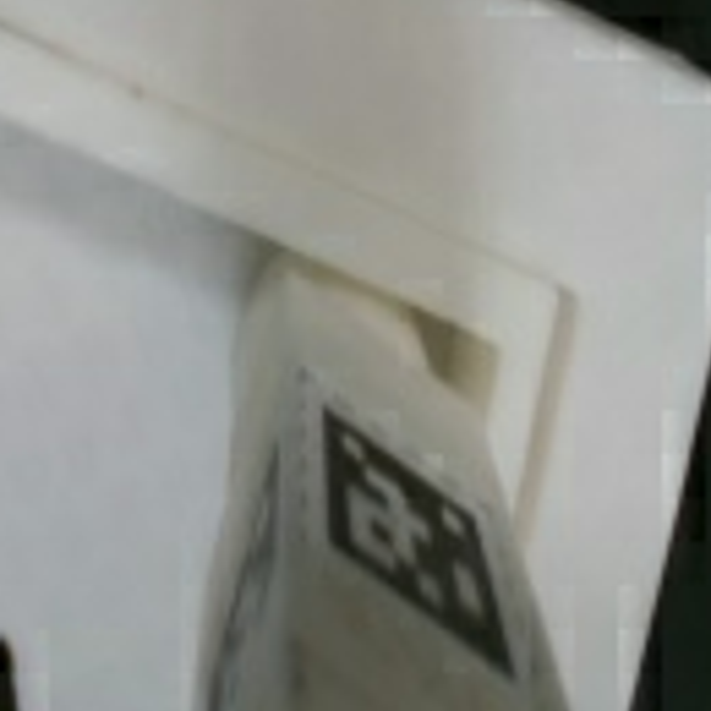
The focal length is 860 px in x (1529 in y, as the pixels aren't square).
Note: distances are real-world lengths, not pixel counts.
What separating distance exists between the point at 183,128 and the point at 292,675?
2.38 inches

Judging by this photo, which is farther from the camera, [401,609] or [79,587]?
[79,587]

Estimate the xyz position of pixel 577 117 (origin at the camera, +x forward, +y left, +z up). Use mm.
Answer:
(120, -31, 19)

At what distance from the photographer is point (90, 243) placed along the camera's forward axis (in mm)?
144

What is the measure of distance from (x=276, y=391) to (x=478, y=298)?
0.108ft

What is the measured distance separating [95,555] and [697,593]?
11.1cm

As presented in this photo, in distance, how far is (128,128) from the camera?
4.54 inches

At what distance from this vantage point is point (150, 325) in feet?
0.48

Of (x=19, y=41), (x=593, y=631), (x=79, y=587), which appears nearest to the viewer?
(x=19, y=41)

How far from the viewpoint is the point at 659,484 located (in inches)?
5.16

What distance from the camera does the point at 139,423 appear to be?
15.0cm

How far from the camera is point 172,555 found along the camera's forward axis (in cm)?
15.5

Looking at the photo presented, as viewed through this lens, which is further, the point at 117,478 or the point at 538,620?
the point at 117,478

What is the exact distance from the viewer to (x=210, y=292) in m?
0.15

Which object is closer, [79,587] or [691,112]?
[691,112]

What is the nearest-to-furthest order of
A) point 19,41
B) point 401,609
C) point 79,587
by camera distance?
point 401,609, point 19,41, point 79,587

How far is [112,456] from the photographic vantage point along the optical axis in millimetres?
151

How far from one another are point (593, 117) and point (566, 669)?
1.89 inches

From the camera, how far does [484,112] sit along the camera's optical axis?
0.12 meters

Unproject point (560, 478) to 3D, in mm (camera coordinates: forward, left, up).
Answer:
(130, -30, -10)

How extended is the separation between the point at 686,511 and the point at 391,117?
0.08m

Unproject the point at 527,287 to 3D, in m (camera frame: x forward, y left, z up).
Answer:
(0.124, -0.024, 0.006)

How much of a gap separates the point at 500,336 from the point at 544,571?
0.02m
